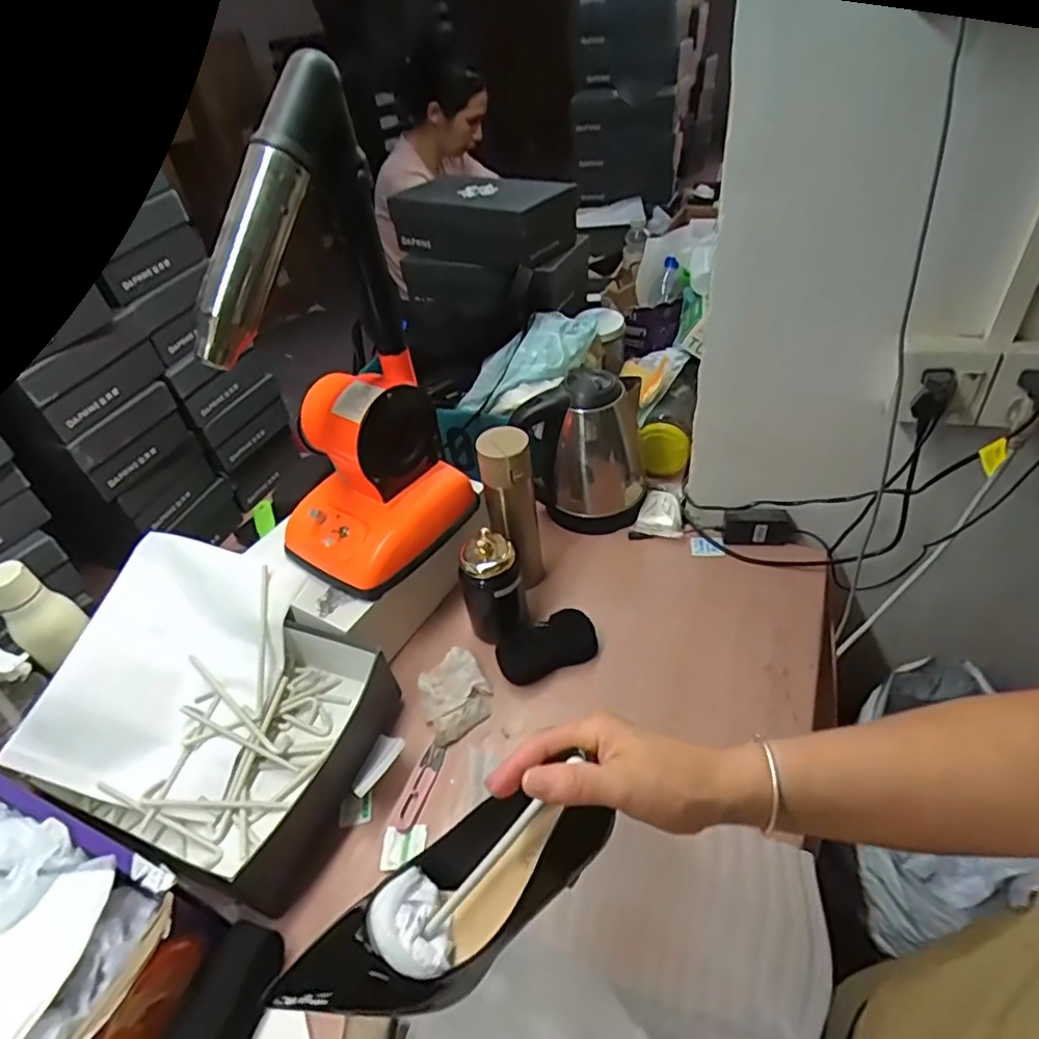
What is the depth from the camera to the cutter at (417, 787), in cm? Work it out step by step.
Edges: (438, 745), (398, 831)
Real span parallel to the image plane ≈ 10.4 cm
Apparent span = √((438 − 398)² + (831 − 745)²) = 95 px
Focal length ≈ 620 px
Depth = focal length × real span / apparent span = 620 × 10.4 / 95 = 67.9 cm
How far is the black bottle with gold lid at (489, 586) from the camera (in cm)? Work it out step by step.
Edges: (480, 528), (505, 638)
Real span parallel to the image plane ≈ 14.2 cm
Apparent span = √((505 − 480)² + (638 − 528)²) = 113 px
Depth = focal length × real span / apparent span = 620 × 14.2 / 113 = 77.9 cm
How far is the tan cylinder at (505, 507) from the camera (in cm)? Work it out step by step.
Edges: (507, 425), (528, 588)
Real span parallel to the image plane ≈ 21.6 cm
Apparent span = √((528 − 507)² + (588 − 425)²) = 164 px
Depth = focal length × real span / apparent span = 620 × 21.6 / 164 = 81.7 cm
